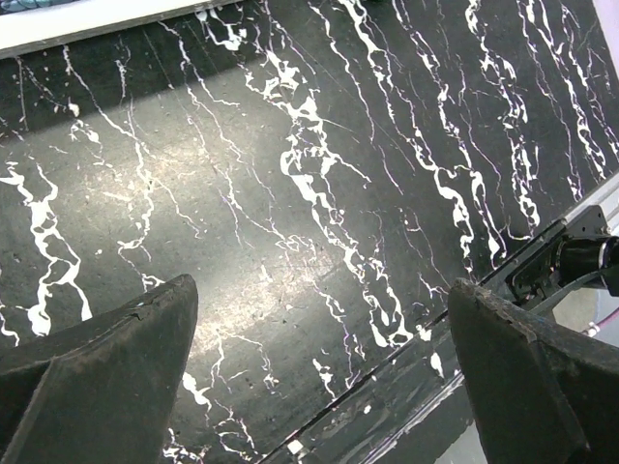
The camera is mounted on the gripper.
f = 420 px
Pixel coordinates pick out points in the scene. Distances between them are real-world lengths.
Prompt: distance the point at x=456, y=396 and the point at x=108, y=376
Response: about 0.416 m

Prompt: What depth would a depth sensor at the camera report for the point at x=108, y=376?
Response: about 0.091 m

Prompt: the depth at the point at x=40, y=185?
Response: about 0.289 m

